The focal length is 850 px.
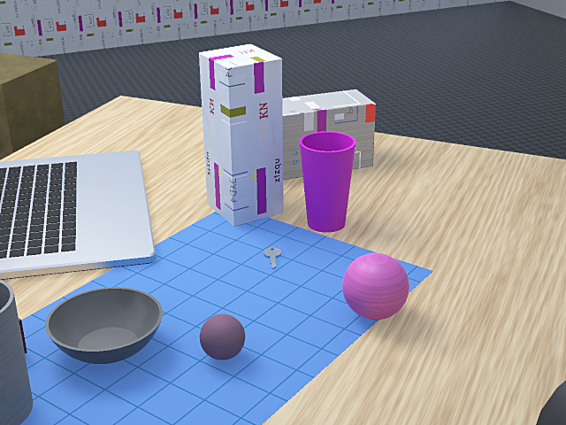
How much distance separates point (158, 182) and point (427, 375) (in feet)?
1.73

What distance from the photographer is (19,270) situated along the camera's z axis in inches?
36.67

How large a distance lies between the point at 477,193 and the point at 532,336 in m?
0.33

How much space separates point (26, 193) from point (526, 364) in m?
0.66

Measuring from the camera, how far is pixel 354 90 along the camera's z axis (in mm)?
1212

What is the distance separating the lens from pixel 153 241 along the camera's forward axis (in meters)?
0.99

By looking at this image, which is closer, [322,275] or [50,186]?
[322,275]

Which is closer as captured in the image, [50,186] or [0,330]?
[0,330]

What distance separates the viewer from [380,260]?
2.726 feet

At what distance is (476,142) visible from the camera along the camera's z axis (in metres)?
2.93

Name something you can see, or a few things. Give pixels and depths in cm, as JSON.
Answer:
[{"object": "ball", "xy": [222, 336], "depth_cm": 77.4}, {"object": "key", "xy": [272, 255], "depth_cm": 97.1}]

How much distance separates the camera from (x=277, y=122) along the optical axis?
101.6cm

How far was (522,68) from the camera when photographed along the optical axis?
12.139 feet

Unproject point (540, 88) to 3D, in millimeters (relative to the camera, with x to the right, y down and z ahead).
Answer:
(1049, -506, 3458)

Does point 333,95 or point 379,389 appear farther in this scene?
point 333,95

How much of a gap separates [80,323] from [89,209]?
10.15 inches

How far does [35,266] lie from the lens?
93.5 cm

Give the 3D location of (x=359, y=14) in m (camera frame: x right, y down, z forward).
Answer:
(0.408, -1.053, 4.529)
